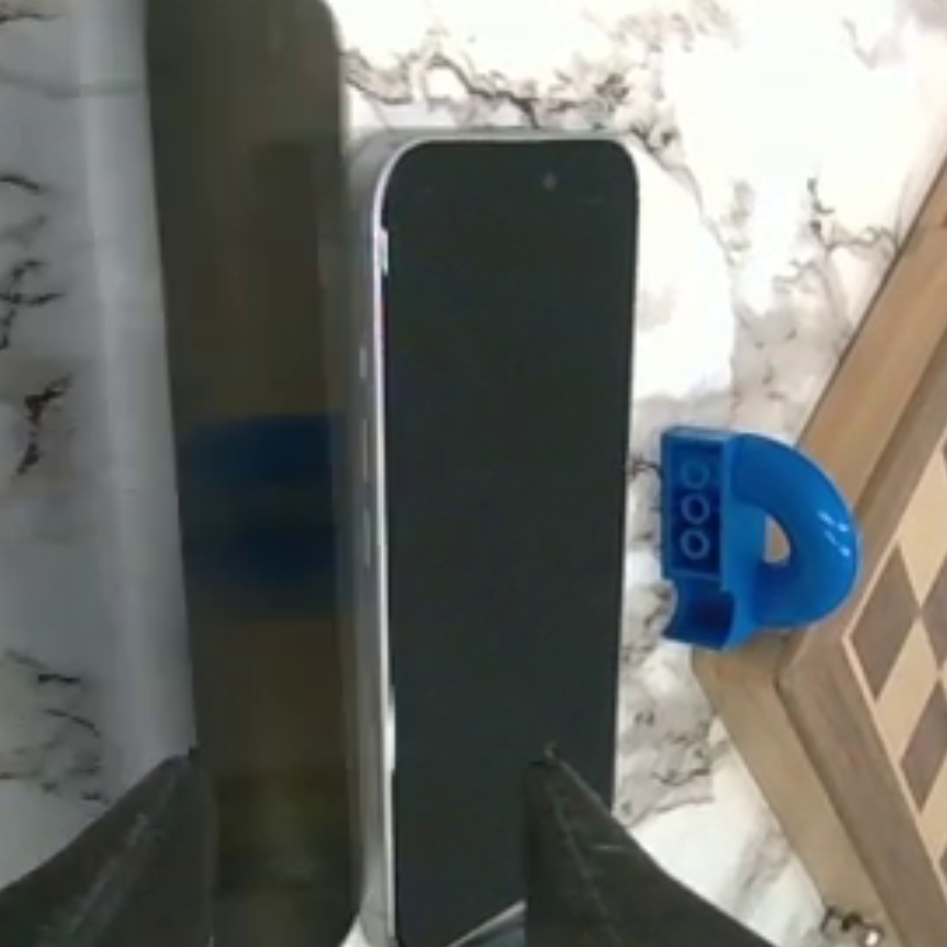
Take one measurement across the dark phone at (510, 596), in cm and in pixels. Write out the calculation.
True span ≈ 14.3 cm
Edge pixels: (510, 141), (510, 903)
Span in the image = 903 − 141 = 762 px
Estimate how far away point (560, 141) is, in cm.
23.3
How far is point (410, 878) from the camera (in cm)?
24.6
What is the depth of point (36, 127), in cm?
17.1
